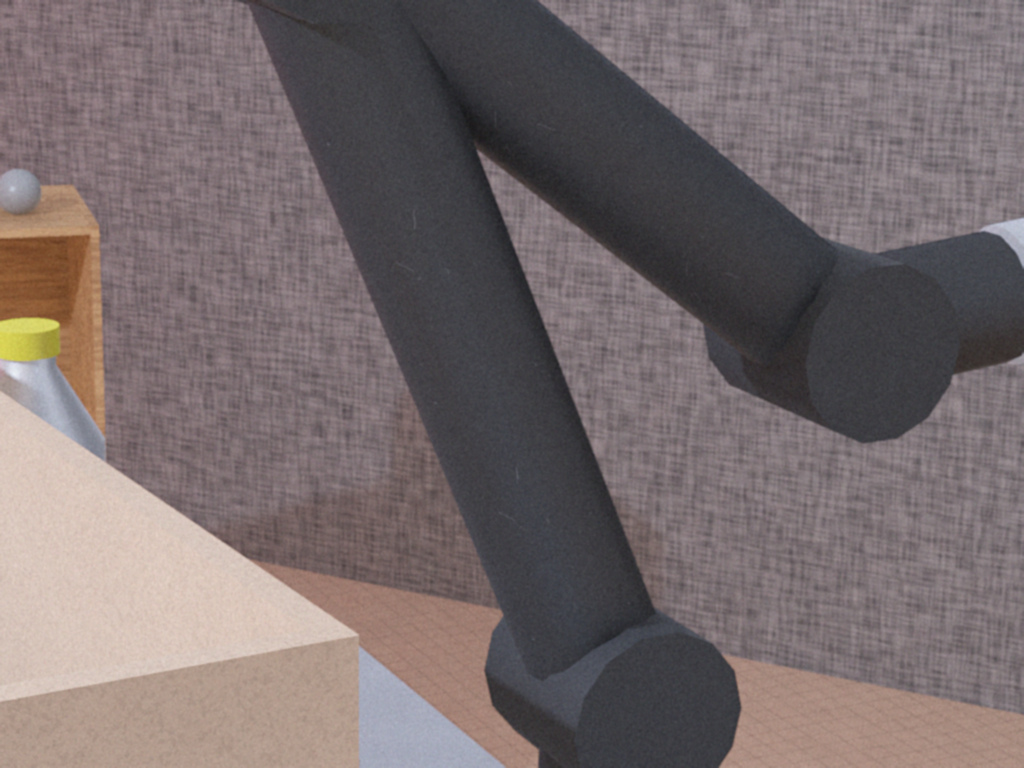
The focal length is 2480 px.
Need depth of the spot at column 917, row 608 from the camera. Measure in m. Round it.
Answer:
3.67 m
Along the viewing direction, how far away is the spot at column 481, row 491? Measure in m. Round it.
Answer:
0.80 m
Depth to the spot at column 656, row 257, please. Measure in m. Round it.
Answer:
0.82 m
